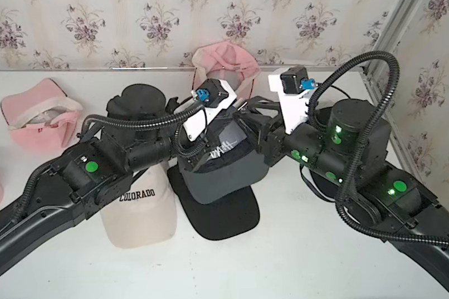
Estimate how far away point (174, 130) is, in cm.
57.7
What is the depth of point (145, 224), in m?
0.921
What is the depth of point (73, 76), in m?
1.238
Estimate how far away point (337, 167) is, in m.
0.553
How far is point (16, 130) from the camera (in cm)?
104.4
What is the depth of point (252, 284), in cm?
85.3
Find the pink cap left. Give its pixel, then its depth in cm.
(43, 117), 110.5 cm
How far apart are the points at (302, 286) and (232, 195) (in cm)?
23.7
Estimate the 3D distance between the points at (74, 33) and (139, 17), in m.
0.197
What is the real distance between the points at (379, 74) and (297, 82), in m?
0.851
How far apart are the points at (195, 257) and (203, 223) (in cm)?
7.7
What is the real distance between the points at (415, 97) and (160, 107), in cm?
90.5
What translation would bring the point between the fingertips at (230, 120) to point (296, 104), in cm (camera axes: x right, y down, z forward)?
8.0, -2.5, -8.3
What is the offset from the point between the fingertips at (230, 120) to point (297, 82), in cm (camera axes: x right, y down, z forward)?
7.6, -5.5, -10.2
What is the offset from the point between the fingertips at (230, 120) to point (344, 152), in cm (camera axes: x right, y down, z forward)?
12.6, 3.8, -13.6
